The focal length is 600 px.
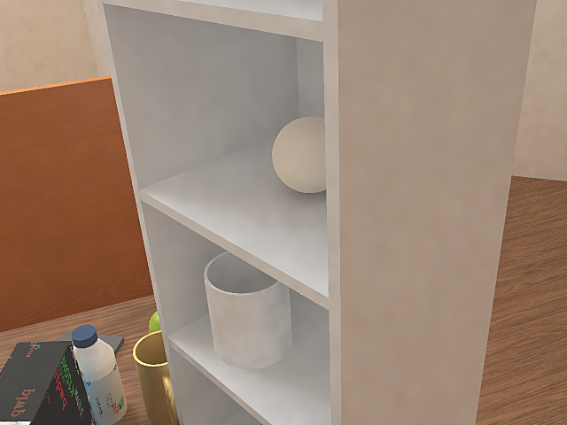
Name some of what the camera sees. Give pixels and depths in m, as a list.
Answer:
- mug (247, 316): 0.563 m
- ball (301, 155): 0.491 m
- bottle (100, 374): 0.743 m

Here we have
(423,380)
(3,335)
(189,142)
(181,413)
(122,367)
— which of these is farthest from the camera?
(3,335)

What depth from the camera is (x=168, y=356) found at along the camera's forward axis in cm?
66.2

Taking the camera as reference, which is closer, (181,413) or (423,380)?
(423,380)

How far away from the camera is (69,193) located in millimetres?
1128

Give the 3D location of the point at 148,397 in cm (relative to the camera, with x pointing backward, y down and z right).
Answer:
(-75.7, 23.6, -17.3)

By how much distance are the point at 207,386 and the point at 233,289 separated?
0.154 m

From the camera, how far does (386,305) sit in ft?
1.421

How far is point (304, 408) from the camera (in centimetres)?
54.8

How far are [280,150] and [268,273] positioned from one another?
0.378 ft

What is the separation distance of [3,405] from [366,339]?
1.086 ft

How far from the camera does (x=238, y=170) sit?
584mm

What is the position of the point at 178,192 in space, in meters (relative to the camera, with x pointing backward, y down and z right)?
(-0.548, -0.018, -0.097)

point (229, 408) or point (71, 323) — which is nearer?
point (229, 408)

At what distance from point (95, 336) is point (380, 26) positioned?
565mm

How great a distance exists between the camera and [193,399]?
0.708 meters

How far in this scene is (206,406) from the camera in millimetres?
729

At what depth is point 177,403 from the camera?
0.698 metres
